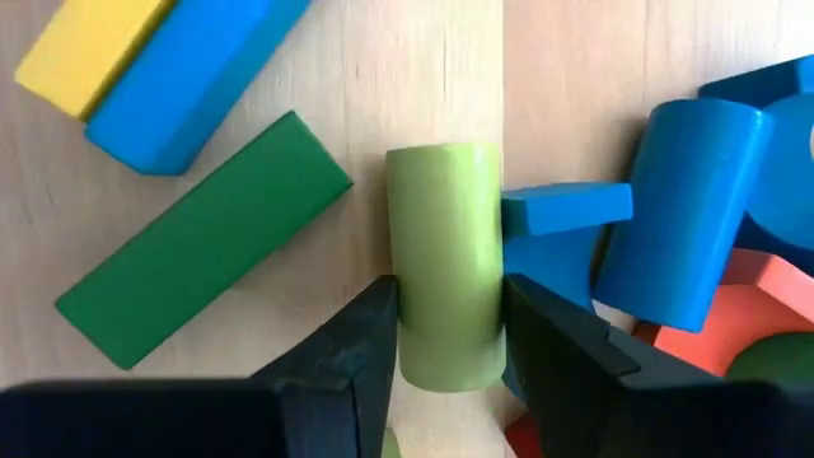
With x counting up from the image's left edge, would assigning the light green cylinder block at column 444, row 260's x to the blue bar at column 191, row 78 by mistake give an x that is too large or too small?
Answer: Too large
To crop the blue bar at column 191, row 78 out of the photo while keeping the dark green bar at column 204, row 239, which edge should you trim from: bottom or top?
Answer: Top
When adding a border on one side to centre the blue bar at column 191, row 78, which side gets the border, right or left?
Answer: Left
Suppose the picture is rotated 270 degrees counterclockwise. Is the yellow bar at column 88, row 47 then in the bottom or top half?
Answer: Top
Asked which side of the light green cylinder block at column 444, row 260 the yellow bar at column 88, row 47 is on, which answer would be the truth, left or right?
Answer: Left
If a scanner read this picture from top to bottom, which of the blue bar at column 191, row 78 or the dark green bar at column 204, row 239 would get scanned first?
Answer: The blue bar
